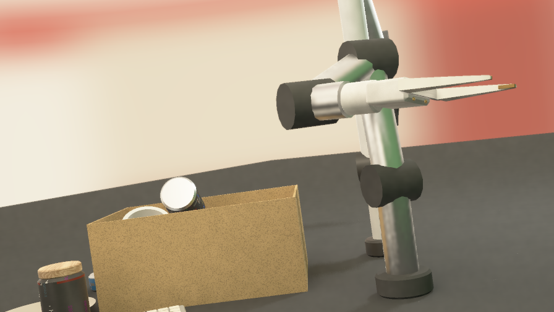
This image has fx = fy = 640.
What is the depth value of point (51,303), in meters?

1.04 m or so.

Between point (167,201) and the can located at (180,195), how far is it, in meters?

~0.03 m

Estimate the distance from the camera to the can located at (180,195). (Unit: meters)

Approximately 1.29 m.

